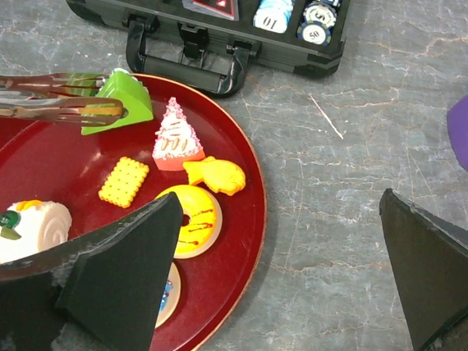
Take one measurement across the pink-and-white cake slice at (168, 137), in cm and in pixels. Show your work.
Actual span ≈ 4.0 cm
Opposite edges: (154, 145), (191, 125)
Apparent span = √((191 - 154)² + (145 - 125)²) = 42 px
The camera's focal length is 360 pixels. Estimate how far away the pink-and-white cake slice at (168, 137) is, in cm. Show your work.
Depth = focal length × actual span / apparent span = 360 × 4.0 / 42 = 34.3 cm
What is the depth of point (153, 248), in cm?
11.6
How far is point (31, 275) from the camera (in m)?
0.064
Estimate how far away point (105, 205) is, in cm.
34.7
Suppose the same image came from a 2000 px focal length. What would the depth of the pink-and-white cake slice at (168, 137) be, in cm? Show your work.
Depth = focal length × actual span / apparent span = 2000 × 4.0 / 42 = 190.5 cm
